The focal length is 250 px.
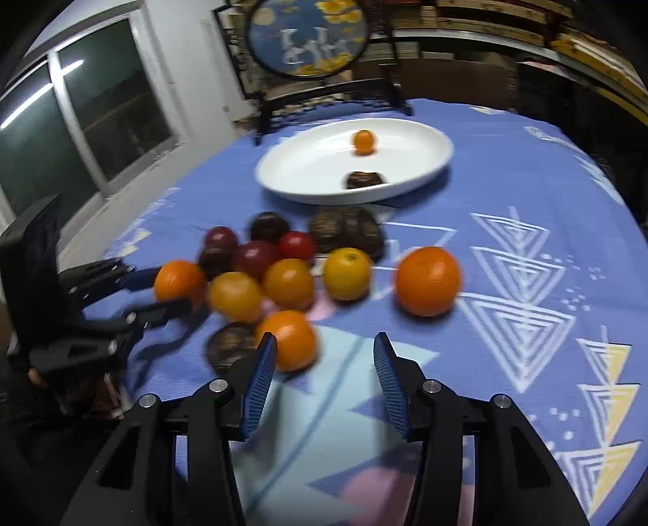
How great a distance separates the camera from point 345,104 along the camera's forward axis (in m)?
0.527

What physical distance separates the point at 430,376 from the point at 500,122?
1.907 feet

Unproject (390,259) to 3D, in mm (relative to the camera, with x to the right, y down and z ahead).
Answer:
(51, -13, 194)

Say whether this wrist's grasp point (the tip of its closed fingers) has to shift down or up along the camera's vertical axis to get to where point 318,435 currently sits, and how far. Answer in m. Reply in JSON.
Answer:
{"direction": "down", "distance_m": 0.048}

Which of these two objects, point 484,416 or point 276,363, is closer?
point 484,416

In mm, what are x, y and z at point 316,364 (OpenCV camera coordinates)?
(-6, 54, 146)

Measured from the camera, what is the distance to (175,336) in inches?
7.09

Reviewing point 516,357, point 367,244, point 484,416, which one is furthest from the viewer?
point 367,244

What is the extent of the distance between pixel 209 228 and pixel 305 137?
217mm

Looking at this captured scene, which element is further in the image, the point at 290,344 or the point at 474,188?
the point at 474,188

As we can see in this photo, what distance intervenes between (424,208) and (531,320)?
148 mm

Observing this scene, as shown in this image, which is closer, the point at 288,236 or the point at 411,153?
the point at 288,236

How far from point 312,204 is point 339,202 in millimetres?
30

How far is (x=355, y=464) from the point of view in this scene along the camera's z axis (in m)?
0.098

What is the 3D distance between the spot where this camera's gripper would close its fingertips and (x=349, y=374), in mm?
26

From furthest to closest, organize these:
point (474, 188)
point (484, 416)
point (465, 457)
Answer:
point (474, 188) → point (465, 457) → point (484, 416)

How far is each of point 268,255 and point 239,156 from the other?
1.389 feet

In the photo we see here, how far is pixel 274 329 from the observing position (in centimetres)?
13.2

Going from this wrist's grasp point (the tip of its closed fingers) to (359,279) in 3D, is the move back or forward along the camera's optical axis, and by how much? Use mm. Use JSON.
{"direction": "forward", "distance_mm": 27}

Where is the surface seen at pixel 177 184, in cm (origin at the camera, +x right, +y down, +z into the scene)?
(-33.7, -20.8, 46.6)

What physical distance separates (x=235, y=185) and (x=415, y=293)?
1.134 feet

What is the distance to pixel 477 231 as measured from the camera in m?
0.193

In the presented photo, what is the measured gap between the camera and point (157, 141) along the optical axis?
40.48 inches

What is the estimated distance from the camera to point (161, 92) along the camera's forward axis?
88.5cm

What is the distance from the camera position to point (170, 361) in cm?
16.0

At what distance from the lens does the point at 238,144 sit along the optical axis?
22.47 inches

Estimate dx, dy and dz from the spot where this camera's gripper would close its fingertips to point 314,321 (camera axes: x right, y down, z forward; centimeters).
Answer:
(-0.9, -0.5, 4.1)
